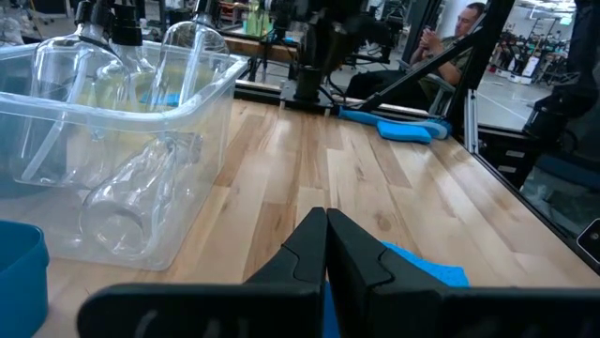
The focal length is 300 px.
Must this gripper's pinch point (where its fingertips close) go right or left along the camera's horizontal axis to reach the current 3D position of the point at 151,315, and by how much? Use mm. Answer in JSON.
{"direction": "left", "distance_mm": 28}

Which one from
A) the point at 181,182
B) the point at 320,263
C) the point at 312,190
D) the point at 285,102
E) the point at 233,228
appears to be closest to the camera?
the point at 320,263

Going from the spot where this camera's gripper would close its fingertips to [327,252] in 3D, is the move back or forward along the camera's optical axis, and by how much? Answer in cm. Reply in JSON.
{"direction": "back", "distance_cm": 2.7}

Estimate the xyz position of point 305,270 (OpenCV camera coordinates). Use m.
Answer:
(0.001, 0.020, 0.063)

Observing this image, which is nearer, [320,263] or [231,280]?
[320,263]

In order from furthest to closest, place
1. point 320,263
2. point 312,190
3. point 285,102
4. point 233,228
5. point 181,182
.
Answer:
point 285,102 > point 312,190 > point 233,228 > point 181,182 > point 320,263

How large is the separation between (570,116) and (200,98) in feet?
2.95

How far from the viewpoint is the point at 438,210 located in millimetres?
448

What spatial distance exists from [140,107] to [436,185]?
462 millimetres

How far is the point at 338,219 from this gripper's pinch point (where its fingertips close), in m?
0.01

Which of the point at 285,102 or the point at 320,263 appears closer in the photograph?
the point at 320,263

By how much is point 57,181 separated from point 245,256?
0.17m

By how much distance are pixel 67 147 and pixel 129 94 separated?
0.13m

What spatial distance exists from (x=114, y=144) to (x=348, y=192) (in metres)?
0.32

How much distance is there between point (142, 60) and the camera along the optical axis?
0.35 metres

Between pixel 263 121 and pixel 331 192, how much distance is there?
28.7 centimetres

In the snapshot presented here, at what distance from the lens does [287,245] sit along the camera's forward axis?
75 mm

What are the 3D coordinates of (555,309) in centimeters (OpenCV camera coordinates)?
(3.0, 1.6, 3.6)

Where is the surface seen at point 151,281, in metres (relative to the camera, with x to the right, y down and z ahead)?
(-0.132, 0.095, 0.264)

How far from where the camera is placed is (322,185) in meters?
0.46

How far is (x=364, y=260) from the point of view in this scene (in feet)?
0.22

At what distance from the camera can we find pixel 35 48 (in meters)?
0.27

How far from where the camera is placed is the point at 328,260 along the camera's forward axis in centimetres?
9.0

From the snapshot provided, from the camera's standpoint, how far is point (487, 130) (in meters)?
0.82

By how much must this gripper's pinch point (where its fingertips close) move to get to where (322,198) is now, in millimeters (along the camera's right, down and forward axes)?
(18, 18, 314)

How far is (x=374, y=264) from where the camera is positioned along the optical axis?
0.07m
